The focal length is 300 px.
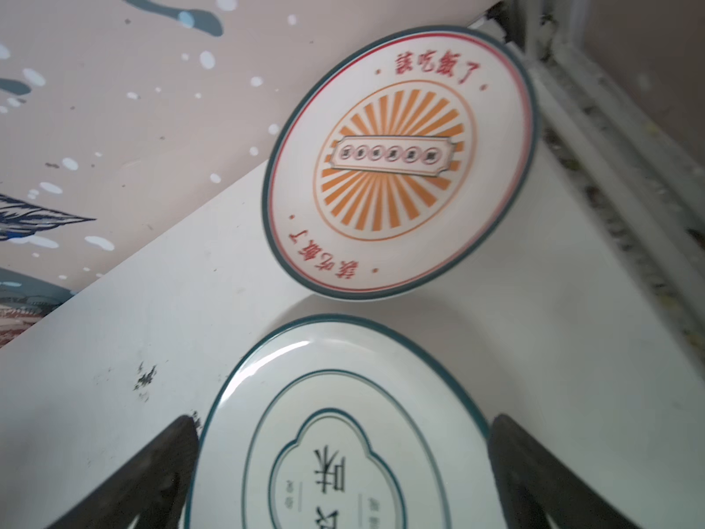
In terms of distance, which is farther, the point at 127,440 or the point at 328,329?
the point at 127,440

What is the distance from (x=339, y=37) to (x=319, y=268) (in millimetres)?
164

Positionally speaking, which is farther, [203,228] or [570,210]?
[203,228]

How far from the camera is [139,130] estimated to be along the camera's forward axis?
0.242 metres

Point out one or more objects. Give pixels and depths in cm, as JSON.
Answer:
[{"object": "sunburst plate", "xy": [398, 159], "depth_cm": 19.3}, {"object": "emblem plate", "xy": [334, 366], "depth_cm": 16.9}]

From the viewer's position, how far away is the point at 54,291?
0.379 m

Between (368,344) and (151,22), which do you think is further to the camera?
(151,22)

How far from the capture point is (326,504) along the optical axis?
155mm

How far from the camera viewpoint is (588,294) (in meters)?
0.131

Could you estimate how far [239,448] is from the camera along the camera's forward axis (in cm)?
18.3

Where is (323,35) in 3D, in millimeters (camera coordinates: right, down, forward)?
(-22, -158, 215)

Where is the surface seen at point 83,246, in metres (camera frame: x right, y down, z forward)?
(-0.309, -0.019, 0.329)

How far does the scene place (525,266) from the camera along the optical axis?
0.147 meters

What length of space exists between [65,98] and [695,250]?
1.332 feet

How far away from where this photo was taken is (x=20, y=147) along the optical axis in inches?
9.10

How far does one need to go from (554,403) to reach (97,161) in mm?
363

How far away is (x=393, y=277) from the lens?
6.41 inches

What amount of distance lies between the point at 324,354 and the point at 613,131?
0.747ft
